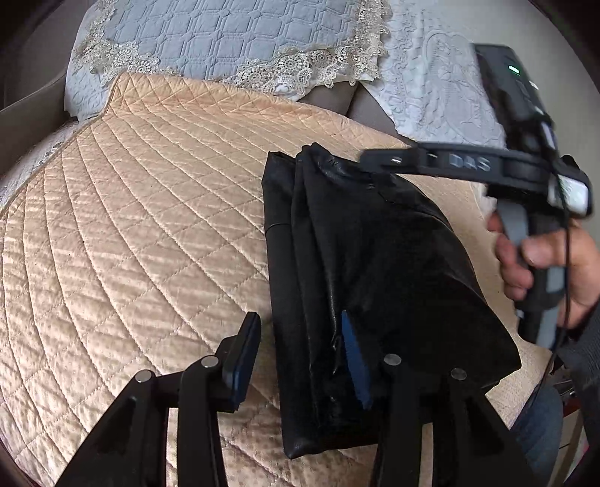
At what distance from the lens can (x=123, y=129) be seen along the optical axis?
8.48 inches

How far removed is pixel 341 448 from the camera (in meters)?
0.075

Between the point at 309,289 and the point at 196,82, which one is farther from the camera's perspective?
the point at 196,82

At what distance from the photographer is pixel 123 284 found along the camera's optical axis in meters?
0.103

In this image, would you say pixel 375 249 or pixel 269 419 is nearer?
pixel 269 419

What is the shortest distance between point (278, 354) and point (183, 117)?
0.362 metres

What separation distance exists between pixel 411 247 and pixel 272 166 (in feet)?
0.486

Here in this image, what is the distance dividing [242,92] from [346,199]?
0.316 meters

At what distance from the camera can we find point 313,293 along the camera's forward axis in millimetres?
118

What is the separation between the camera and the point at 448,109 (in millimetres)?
403

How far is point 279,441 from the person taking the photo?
0.079 m

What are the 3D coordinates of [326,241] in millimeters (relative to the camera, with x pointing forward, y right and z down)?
(137, 18, -8)

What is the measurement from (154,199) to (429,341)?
0.216m

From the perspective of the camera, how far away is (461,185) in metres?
0.440

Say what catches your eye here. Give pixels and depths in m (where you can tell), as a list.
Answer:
- black leather-look jacket (375, 262): 0.133 m
- grey-blue lace-edged pillow (232, 41)
- peach quilted bedspread (142, 232): 0.131 m
- white embossed cover (431, 90): 0.374 m

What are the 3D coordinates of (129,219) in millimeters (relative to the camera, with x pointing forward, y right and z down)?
(135, -122, -26)

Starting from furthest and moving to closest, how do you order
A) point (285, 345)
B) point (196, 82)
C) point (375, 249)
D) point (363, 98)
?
point (363, 98) > point (196, 82) > point (375, 249) > point (285, 345)

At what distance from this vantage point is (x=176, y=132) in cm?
24.4
